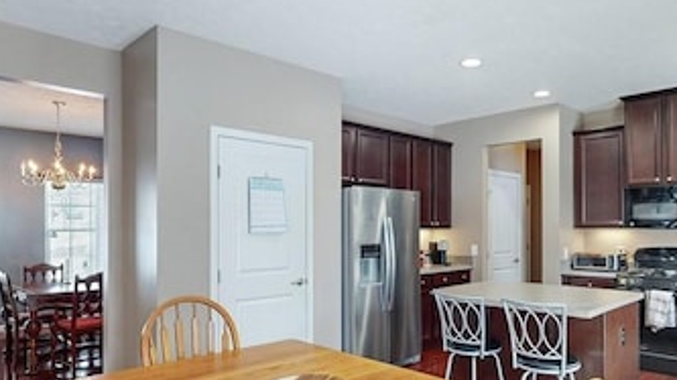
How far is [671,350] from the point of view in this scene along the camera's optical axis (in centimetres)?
375

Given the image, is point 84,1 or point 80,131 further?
point 80,131

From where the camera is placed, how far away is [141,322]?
133 inches

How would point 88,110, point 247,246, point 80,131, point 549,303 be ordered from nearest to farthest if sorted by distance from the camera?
point 549,303, point 247,246, point 88,110, point 80,131

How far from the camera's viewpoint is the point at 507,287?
329 centimetres

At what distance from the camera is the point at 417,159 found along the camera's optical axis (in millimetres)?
5403

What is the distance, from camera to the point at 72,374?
15.1 ft

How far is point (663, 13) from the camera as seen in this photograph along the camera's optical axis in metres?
2.66

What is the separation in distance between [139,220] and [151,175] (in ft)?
1.29

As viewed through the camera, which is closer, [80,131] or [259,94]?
[259,94]

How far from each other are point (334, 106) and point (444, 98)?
1.24 meters

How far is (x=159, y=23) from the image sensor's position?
3.28m

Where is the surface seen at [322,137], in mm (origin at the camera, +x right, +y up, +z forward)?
(-91, 409, 4040)

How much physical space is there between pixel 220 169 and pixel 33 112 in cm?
368

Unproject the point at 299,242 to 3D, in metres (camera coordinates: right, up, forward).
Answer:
(-0.26, -0.42, 3.86)

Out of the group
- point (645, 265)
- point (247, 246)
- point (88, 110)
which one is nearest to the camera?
point (247, 246)

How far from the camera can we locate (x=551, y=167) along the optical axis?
475 centimetres

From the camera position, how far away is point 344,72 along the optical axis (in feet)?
13.3

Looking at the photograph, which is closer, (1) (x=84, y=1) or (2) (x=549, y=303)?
(2) (x=549, y=303)

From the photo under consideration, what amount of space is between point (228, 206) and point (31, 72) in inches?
56.8

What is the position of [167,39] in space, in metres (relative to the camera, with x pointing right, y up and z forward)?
(-1.02, 0.92, 3.33)

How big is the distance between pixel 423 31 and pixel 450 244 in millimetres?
3170

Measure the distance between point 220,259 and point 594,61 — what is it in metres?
3.08
